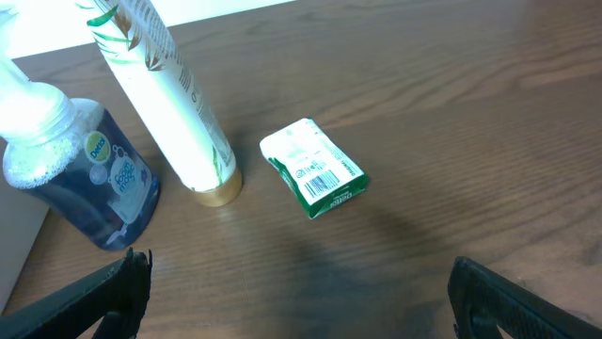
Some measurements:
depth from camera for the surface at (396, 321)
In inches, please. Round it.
Estimated at 7 in.
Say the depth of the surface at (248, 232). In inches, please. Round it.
I'd estimate 10 in.
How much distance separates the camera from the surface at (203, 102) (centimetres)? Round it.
The camera is 22 cm from the surface at (203, 102).
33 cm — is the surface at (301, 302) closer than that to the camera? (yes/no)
yes
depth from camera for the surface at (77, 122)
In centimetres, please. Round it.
Close to 20 cm.
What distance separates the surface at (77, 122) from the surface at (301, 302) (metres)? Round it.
Just about 0.19 m.
